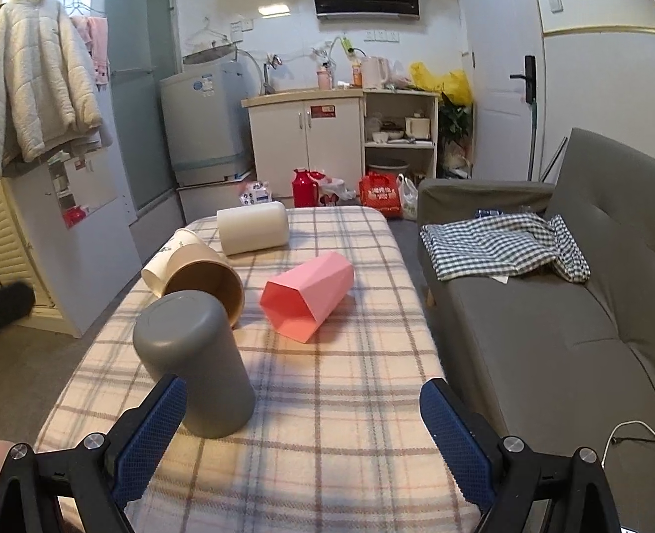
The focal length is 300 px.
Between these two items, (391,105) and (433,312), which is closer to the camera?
(433,312)

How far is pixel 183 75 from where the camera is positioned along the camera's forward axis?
4.885 ft

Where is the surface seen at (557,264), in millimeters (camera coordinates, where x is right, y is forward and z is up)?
(674, 703, 22)

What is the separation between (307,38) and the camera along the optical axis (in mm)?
1768

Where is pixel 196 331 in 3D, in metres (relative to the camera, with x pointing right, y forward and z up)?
(-0.079, 0.168, -0.038)

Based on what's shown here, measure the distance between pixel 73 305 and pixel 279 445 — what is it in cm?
133.2

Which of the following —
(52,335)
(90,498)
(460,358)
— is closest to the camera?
(90,498)

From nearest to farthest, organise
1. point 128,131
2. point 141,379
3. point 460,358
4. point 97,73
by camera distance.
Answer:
point 141,379 < point 460,358 < point 97,73 < point 128,131

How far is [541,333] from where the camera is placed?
54.3cm

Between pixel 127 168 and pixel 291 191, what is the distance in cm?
106.6

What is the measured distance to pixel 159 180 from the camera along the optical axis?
174.1cm

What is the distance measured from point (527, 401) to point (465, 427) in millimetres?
498

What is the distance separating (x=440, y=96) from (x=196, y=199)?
178.8 cm

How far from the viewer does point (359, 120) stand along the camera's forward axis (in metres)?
1.725

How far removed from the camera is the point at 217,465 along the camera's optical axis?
0.590 feet

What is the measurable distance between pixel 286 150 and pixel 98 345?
5.826ft

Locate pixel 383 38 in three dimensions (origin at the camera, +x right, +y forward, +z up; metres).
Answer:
(0.434, 1.729, 1.653)

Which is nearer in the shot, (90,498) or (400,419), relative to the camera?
(90,498)

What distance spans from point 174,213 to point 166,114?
704 mm

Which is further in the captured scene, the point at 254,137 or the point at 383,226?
the point at 254,137

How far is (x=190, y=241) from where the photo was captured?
0.373m

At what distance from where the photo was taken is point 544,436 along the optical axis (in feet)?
1.150

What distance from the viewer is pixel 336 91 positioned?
64.33 inches
